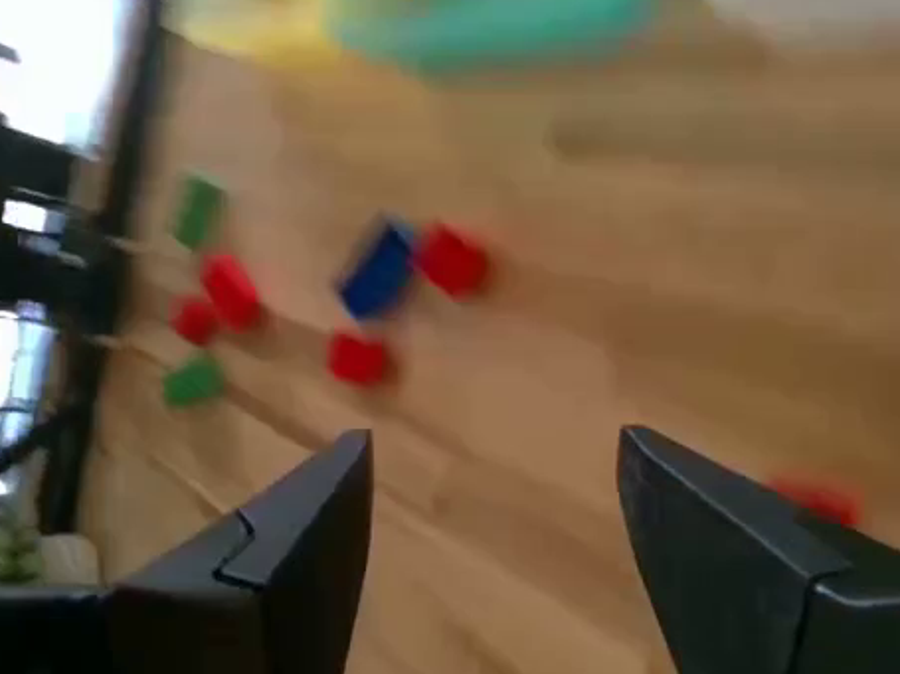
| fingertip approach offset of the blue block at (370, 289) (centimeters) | 31.0 |
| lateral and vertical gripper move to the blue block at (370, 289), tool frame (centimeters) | left: 5.8 and down: 5.9 |
